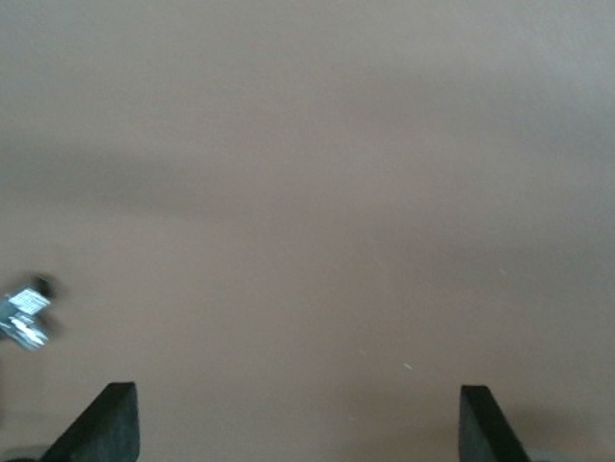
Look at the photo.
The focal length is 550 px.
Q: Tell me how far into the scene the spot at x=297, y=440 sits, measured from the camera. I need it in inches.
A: The depth is 16.3 in.
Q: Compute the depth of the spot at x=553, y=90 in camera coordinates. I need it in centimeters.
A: 32.8 cm.
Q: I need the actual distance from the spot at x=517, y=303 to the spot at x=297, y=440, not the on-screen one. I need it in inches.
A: Approximately 7.5 in.
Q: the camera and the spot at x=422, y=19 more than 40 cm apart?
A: No.
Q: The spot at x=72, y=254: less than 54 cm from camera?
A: Yes.
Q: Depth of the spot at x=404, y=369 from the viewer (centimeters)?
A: Estimated at 39.7 cm.
